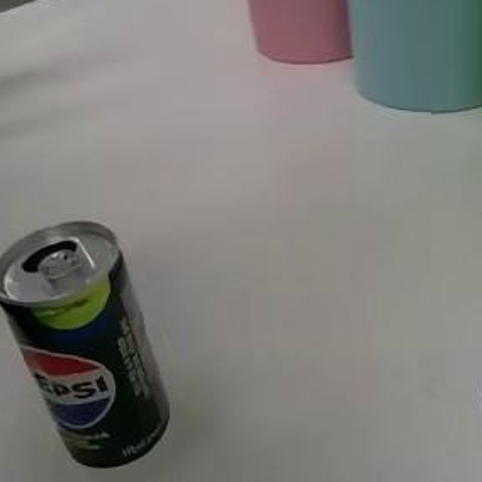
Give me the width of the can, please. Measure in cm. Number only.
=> 5.0
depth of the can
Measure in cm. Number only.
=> 26.3
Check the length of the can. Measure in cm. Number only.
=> 11.2
